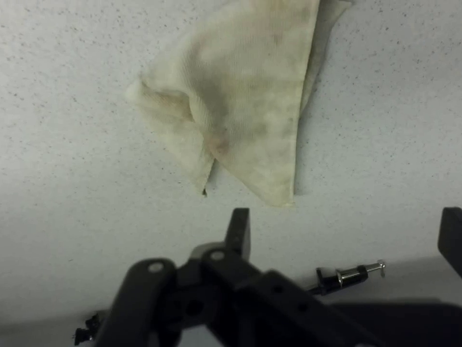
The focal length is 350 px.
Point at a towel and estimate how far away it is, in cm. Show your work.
Pixel: (219, 94)
Edges: (152, 62), (304, 105)
Apparent size = sqrt((304 - 152)^2 + (105 - 62)^2) = 158 px
Actual size: about 14.5 cm
Depth = focal length * actual size / apparent size = 350 * 14.5 / 158 = 32.1 cm
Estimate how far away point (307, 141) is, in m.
0.389
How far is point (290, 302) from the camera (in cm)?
8.7
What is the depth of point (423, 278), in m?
0.612
